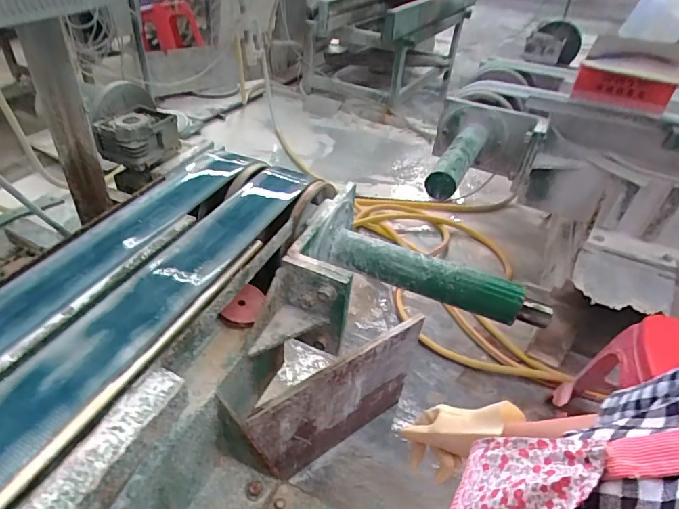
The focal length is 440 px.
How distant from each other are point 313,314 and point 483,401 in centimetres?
95.1

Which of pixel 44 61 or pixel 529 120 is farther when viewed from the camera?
pixel 529 120

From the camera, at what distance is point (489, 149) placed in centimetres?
158.2

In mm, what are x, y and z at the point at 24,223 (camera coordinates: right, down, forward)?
(-758, -76, 997)

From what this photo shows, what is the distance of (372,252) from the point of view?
964 mm

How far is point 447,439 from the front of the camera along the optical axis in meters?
0.568

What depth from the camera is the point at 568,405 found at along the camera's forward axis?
1387mm

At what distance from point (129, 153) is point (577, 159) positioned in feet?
4.576

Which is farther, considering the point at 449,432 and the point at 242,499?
the point at 242,499

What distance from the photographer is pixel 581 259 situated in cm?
149.4

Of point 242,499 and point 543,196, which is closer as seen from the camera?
point 242,499

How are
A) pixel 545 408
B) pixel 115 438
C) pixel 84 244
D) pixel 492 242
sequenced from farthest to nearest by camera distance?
pixel 492 242 → pixel 545 408 → pixel 84 244 → pixel 115 438

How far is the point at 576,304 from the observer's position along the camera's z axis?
1552 millimetres

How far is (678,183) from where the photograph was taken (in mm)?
1405

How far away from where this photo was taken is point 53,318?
2.012 ft

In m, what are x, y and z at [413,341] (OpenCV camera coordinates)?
(0.200, 0.237, 1.211)

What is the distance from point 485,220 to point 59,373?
2211 mm

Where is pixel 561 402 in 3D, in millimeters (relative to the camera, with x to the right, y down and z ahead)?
(674, 452, 1391)

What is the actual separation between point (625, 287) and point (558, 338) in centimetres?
27.9

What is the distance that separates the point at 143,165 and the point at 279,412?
0.628 metres

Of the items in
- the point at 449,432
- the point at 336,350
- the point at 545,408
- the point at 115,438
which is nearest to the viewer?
the point at 115,438

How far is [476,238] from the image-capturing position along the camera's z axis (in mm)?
2262

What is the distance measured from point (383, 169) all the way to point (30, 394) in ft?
8.344
